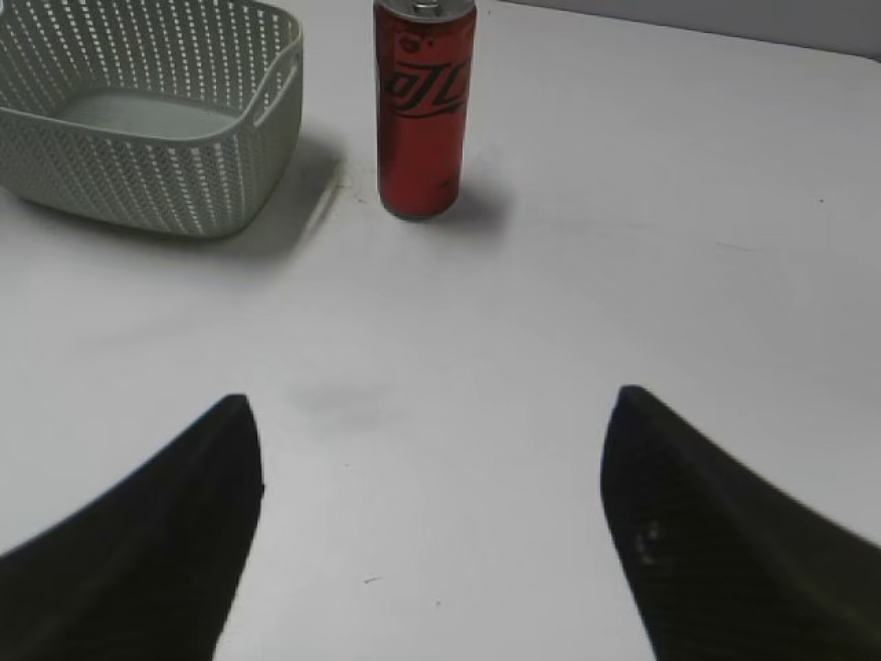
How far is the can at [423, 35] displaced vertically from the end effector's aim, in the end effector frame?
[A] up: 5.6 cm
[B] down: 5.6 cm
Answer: [A]
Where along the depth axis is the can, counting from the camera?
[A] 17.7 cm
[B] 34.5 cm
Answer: [B]
